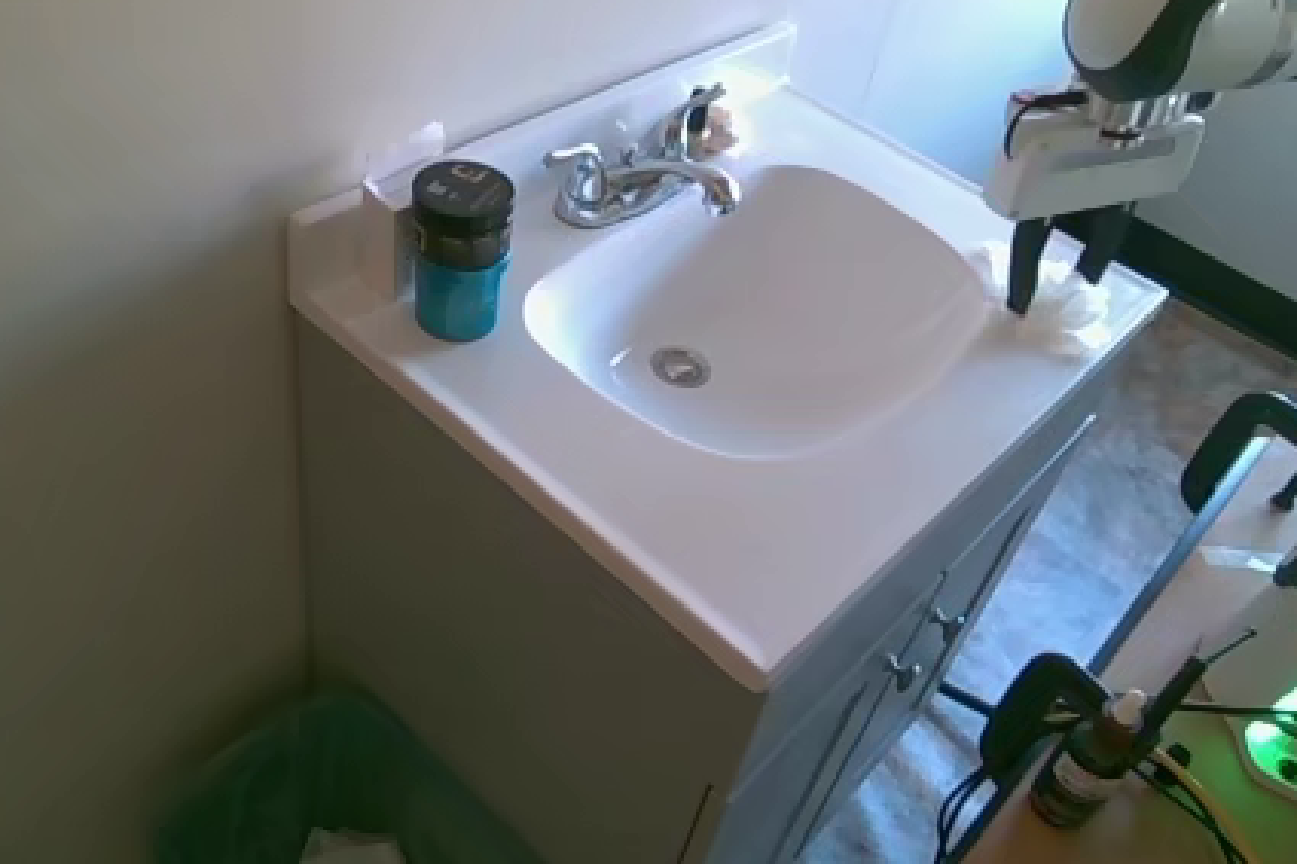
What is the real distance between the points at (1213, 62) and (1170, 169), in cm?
22.8
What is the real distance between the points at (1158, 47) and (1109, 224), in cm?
28.2
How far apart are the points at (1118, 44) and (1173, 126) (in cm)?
21.3
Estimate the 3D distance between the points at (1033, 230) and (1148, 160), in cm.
11.0
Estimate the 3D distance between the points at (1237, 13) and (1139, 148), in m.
0.20
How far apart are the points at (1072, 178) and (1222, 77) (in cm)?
15.9
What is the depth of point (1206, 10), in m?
0.72
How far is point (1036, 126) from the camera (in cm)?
89.5
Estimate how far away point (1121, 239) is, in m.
1.00
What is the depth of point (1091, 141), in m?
0.91
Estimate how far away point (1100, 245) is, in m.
1.01
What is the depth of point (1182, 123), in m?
0.93
